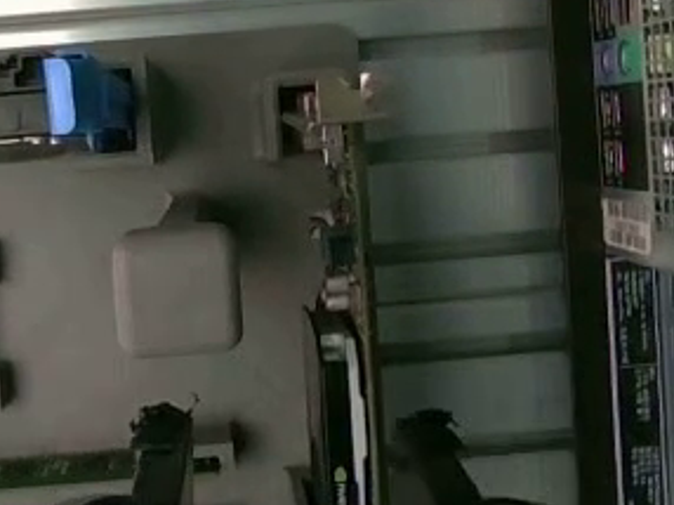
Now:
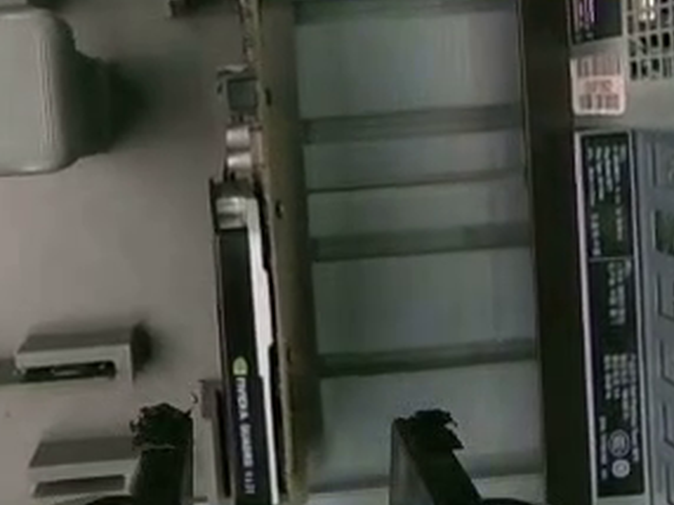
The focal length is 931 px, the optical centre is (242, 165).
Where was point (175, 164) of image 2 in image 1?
[271, 288]
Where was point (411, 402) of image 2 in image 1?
hidden
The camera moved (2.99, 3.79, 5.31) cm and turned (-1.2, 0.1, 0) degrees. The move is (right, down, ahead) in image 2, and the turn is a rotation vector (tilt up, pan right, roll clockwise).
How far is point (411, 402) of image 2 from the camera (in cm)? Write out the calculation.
Match in image 1: hidden, so can't triangulate
Estimated depth ~ 31.5 cm
